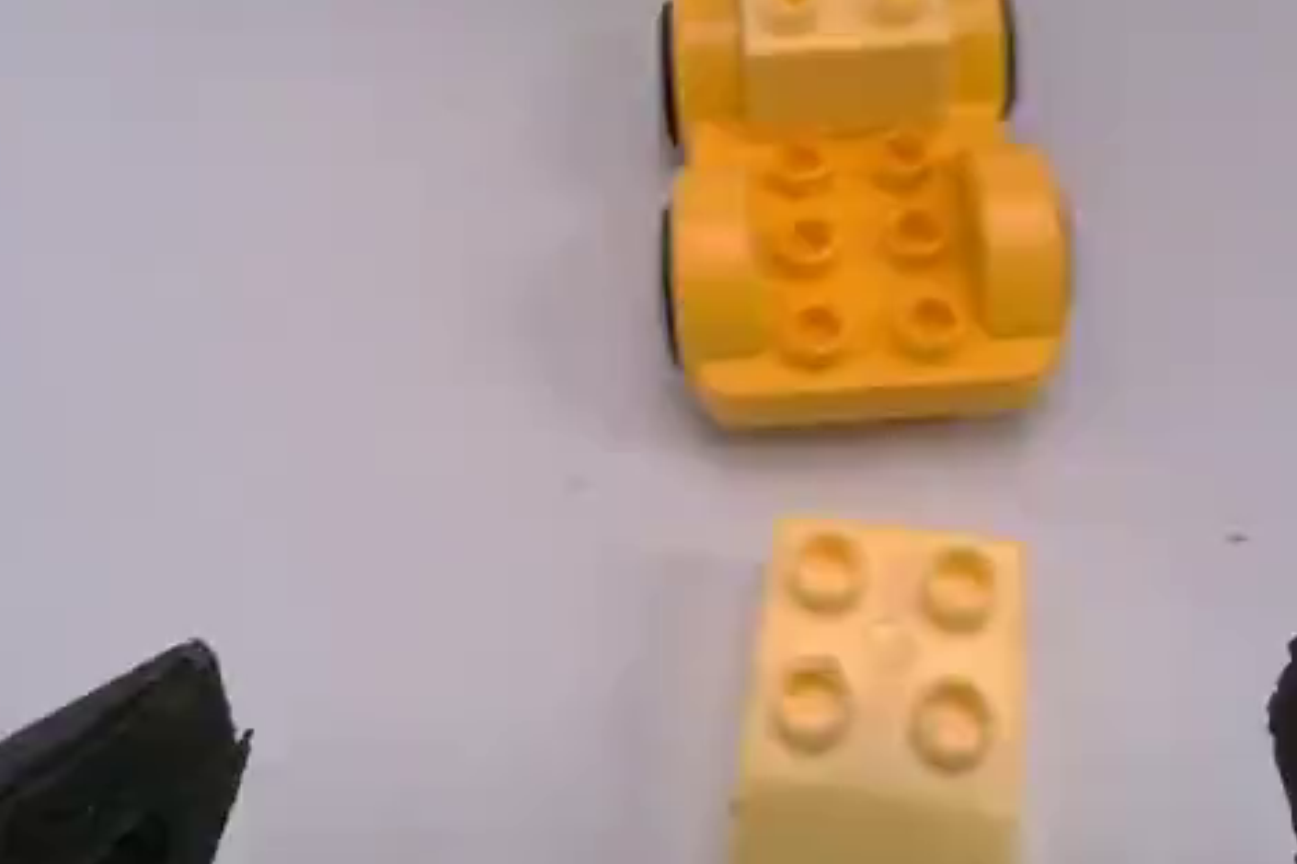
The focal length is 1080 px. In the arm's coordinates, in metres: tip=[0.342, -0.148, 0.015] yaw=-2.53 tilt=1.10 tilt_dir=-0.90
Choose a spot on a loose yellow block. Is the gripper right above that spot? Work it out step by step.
Loose yellow block: pixel (881, 743)
Spot straight below the gripper: (792, 789)
Error right in the picture ≈ 0.011 m
Error up in the picture ≈ 0.005 m
Picture right, in the arm's axes = (cos(yaw), sin(yaw)) = (cos(-2.53), sin(-2.53)) = (-0.819, -0.574)
Picture up, in the arm's axes = (-sin(yaw), cos(yaw)) = (0.574, -0.819)
Move = error right × picture right + error up × picture up = 0.011 × (-0.819, -0.574) + 0.005 × (0.574, -0.819) = (-0.006, -0.010) m
Target = tip + move = (0.342, -0.148) + (-0.006, -0.010) = (0.336, -0.158) m
Length of the move = √((-0.006)² + (-0.010)²) = 0.012 m
Lined up (within 0.02 m)? 0.012 < 0.02, so yes
